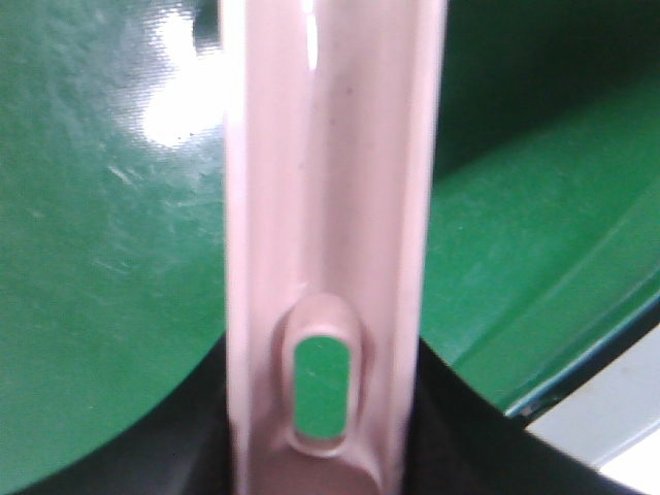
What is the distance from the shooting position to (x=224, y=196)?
7.18 inches

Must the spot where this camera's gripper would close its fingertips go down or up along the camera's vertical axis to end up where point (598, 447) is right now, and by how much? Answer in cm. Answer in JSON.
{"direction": "down", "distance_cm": 5.3}

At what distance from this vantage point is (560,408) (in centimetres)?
21.5

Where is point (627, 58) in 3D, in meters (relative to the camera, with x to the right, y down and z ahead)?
(0.090, -0.048, 0.149)

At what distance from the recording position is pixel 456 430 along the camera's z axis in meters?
0.071

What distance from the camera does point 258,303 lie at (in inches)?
3.84

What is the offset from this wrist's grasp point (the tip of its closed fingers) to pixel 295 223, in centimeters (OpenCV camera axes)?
(-0.5, -3.0, -1.1)

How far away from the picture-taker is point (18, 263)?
20.3cm

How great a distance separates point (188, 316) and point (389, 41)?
0.494 feet

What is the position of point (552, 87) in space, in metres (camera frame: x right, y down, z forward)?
(0.071, -0.041, 0.154)

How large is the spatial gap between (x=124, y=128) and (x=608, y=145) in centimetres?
15.6

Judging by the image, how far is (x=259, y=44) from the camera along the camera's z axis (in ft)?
0.316

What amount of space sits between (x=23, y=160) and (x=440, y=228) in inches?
5.85

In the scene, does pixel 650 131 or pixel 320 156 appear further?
pixel 650 131

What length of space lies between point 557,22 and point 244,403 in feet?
0.436

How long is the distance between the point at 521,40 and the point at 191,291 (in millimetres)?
148

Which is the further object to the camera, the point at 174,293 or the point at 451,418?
the point at 174,293

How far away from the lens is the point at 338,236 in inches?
4.31

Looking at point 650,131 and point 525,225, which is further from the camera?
point 525,225

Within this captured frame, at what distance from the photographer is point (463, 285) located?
7.75 inches

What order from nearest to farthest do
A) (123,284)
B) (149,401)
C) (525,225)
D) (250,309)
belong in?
(250,309)
(525,225)
(123,284)
(149,401)

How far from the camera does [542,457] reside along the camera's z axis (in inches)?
2.52

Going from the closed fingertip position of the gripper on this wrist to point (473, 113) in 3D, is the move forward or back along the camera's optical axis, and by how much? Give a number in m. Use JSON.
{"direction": "forward", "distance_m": 0.039}

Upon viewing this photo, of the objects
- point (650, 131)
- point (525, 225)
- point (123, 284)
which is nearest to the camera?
point (650, 131)

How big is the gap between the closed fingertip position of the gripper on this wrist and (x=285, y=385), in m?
0.036

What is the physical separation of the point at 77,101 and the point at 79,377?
0.450 ft

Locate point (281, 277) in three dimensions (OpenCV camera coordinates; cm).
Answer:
(-0.7, 1.1, 10.5)
